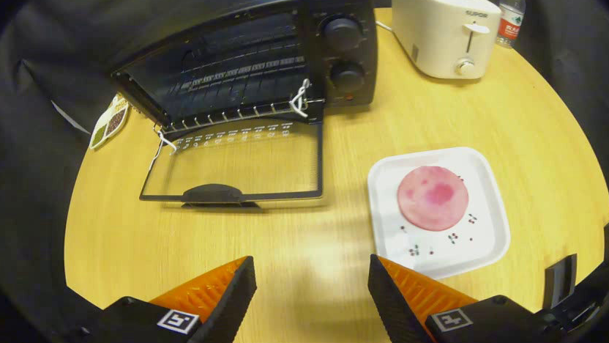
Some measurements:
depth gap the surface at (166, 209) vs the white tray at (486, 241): 10.4 centimetres.
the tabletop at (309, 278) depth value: 21.1 centimetres.
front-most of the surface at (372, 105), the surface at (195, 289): The surface at (195, 289).
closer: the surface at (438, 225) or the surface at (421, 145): The surface at (438, 225).
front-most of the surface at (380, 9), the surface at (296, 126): The surface at (296, 126).
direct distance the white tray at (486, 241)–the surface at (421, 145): 15.7 centimetres.
